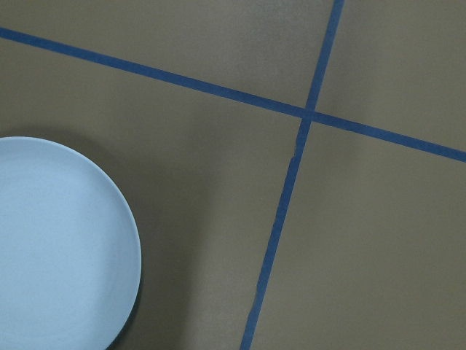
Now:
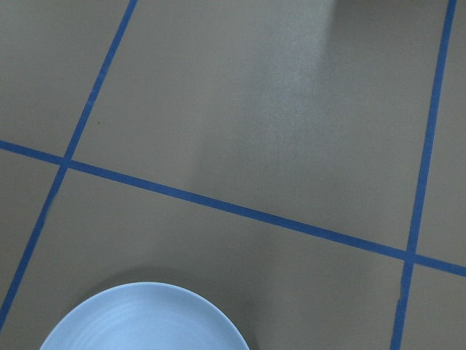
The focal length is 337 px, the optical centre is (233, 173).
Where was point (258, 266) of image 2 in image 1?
[148, 125]
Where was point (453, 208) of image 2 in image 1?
[360, 64]
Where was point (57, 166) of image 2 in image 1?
out of view
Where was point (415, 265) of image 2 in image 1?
[312, 122]
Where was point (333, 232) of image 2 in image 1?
[229, 89]
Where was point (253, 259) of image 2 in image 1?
[143, 118]
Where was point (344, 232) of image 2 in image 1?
[241, 89]
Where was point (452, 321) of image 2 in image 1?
[344, 178]
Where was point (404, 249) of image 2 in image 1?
[304, 106]
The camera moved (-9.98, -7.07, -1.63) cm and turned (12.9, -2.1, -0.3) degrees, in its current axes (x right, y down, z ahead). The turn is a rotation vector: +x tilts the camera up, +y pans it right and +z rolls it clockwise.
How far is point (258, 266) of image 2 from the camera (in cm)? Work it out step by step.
In image 1: (148, 125)
Lens distortion: small
Without the rotation = (148, 125) rotated by (-12.9, 2.1, 0.3) degrees = (162, 201)
Shift in x = 162 − 258 = -96 px
Pixels from centre = 162 − 233 = -71 px
Depth = (focal length × move right − pixels from centre × move ahead) / shift = (337 × (-9.98) − (-71) × (-1.63)) / (-96) = (-3363.26 − 115.73) / (-96) = -3478.99 / (-96) = 36.2 cm
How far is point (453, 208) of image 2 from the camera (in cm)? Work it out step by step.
In image 1: (360, 64)
Lens distortion: small
Without the rotation = (360, 64) rotated by (-12.9, 2.1, 0.3) degrees = (369, 143)
Shift in x = 369 − 453 = -84 px
Pixels from centre = 369 − 233 = 136 px
Depth = (focal length × move right − pixels from centre × move ahead) / shift = (337 × (-9.98) − 136 × (-1.63)) / (-84) = (-3363.26 − (-221.68)) / (-84) = -3141.58 / (-84) = 37.4 cm
